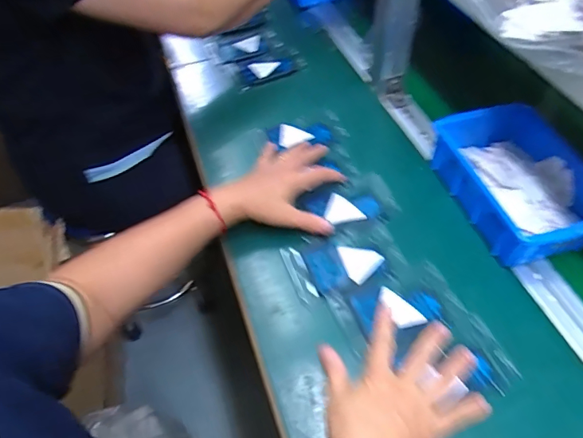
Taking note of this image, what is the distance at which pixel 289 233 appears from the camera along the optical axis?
0.549 metres

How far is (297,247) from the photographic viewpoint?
0.543 meters

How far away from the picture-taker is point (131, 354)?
3.939ft

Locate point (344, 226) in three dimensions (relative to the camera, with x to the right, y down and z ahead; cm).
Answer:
(6.4, 0.9, 55.5)

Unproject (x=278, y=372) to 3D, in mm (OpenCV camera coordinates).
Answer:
(-14, 154, 459)

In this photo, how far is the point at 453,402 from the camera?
1.378ft

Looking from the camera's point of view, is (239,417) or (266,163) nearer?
(266,163)

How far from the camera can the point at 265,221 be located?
54.6 centimetres

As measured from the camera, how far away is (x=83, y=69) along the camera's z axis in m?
0.738

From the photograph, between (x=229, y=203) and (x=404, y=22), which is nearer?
(x=229, y=203)

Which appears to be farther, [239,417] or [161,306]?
[161,306]

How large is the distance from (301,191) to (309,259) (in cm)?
9.2

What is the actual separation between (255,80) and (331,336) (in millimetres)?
462

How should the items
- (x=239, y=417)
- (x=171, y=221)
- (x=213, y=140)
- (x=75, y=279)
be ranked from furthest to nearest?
1. (x=239, y=417)
2. (x=213, y=140)
3. (x=171, y=221)
4. (x=75, y=279)

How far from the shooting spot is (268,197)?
545 mm

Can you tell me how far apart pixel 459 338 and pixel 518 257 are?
0.116 meters

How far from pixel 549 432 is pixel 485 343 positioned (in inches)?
3.48

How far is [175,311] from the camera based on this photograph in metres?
1.262

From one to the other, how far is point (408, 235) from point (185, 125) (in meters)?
0.484

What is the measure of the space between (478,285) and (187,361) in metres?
0.886

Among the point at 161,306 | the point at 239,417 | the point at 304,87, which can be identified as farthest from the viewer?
the point at 161,306

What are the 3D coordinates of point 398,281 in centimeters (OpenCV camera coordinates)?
(11.8, 6.9, 50.8)

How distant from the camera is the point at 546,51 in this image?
38.0 centimetres
